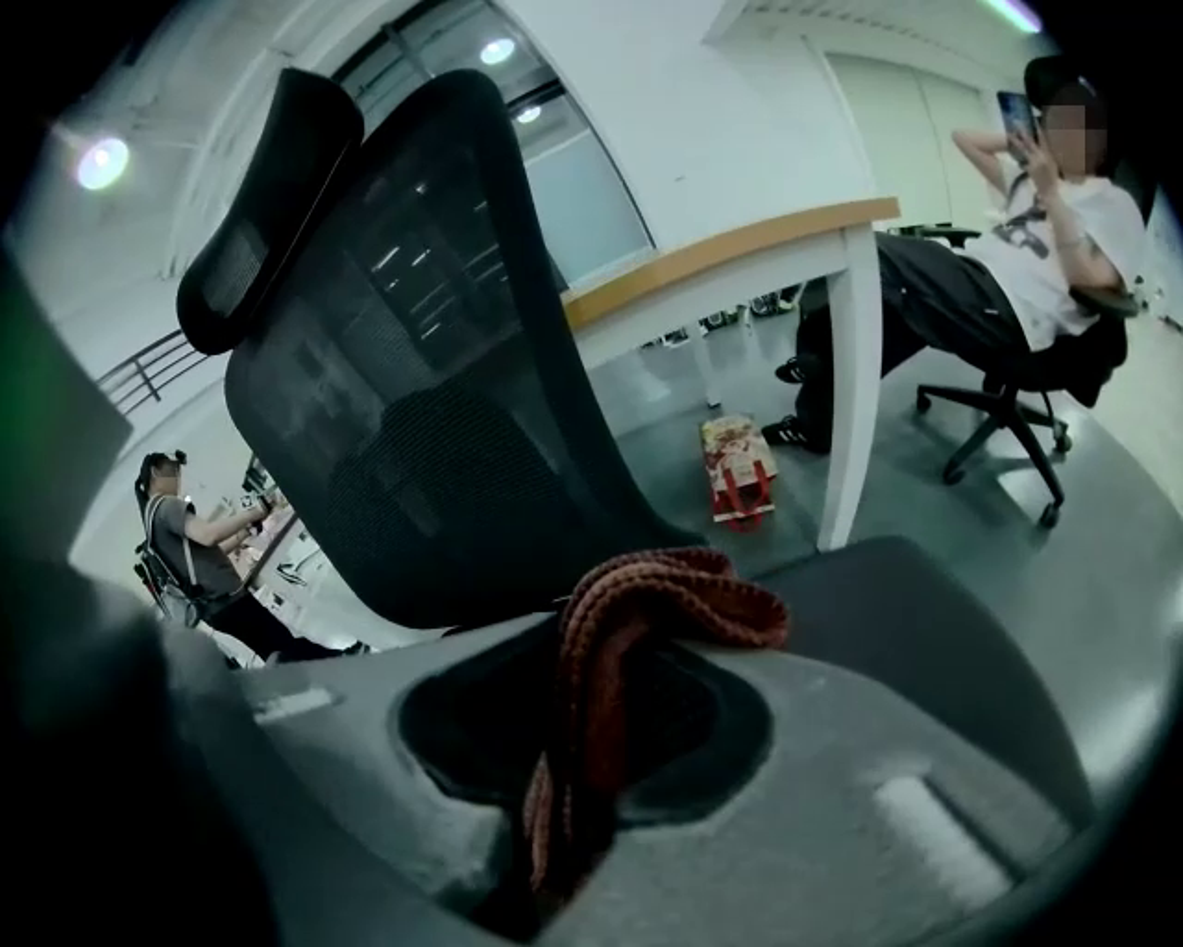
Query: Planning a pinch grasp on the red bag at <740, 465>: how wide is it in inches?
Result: 8.1 inches
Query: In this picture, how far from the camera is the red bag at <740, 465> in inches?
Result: 30.9 inches
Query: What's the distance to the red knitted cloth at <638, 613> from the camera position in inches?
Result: 3.1 inches
